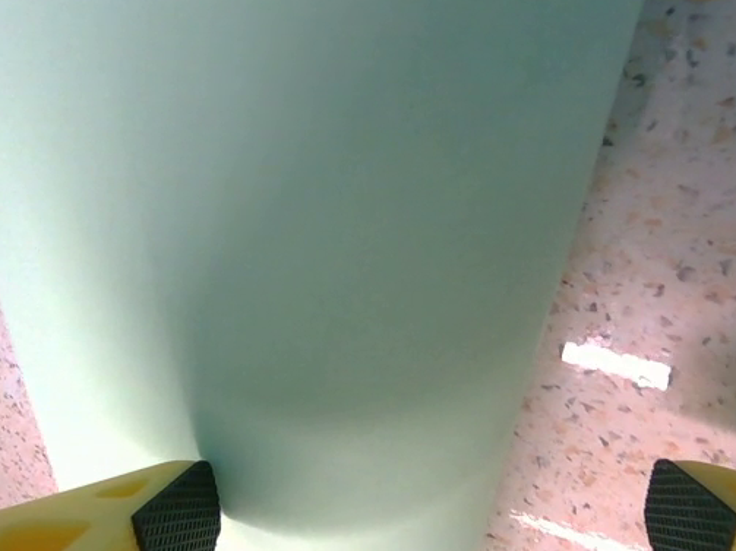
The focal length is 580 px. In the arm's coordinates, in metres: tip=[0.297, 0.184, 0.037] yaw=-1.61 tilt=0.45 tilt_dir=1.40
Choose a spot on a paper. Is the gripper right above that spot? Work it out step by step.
Paper: at (305, 183)
Going straight down, the gripper lands at: (450, 460)
Gap right in the picture ~ -0.015 m
Gap up in the picture ~ 0.049 m
Picture right, in the arm's axes = (cos(yaw), sin(yaw)) = (cos(-1.61), sin(-1.61)) = (-0.039, -0.999)
Picture up, in the arm's axes = (-sin(yaw), cos(yaw)) = (0.999, -0.039)
Move = gap right * picture right + gap up * picture up = -0.015 * (-0.039, -0.999) + 0.049 * (0.999, -0.039) = (0.050, 0.013) m
New position = tip + move = (0.297, 0.184) + (0.050, 0.013) = (0.347, 0.197) m
Length of the move = sqrt(0.050**2 + 0.013**2) = 0.052 m
Lined up (within 0.02 m)? 0.052 >= 0.02, so no
